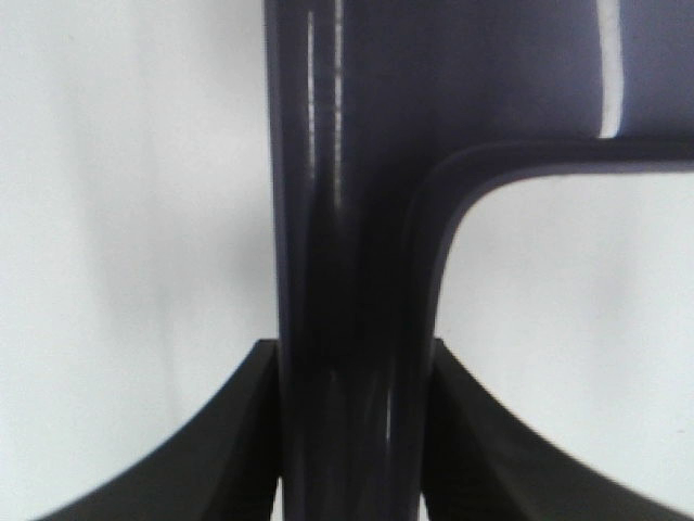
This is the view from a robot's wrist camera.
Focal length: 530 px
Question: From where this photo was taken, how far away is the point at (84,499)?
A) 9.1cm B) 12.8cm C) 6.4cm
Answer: C)

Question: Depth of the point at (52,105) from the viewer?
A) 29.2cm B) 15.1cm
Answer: B)

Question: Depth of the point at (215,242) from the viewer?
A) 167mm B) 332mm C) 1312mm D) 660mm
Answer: A)

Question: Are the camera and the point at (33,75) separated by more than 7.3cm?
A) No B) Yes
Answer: B)

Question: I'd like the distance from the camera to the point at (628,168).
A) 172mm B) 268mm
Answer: A)

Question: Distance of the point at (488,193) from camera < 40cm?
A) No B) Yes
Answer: B)

